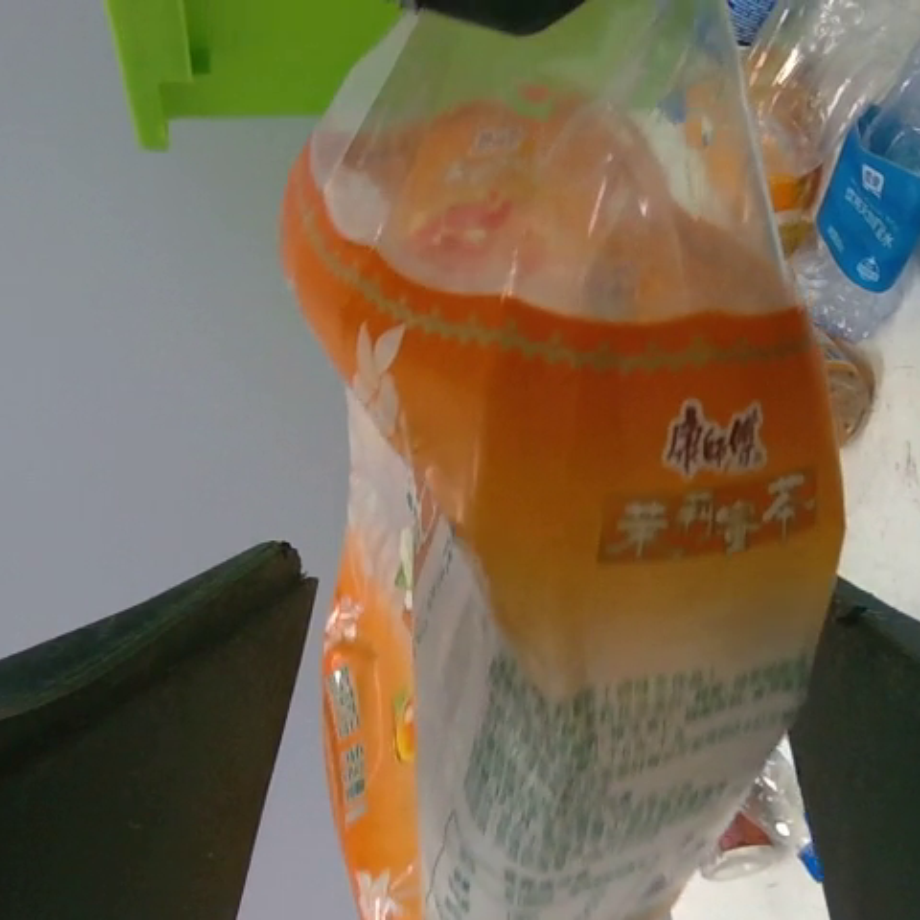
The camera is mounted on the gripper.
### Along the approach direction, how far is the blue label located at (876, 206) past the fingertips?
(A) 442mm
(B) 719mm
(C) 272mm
(C)

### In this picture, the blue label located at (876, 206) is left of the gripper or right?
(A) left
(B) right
(B)

